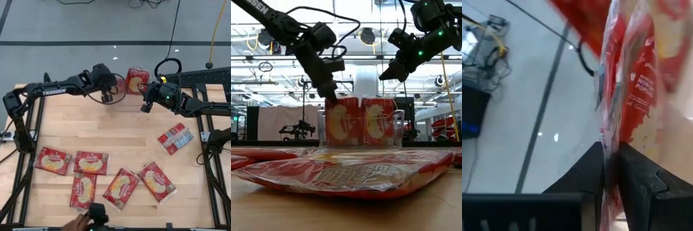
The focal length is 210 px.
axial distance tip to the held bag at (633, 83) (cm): 0.9
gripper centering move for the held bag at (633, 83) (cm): right 1.1, then up 3.5
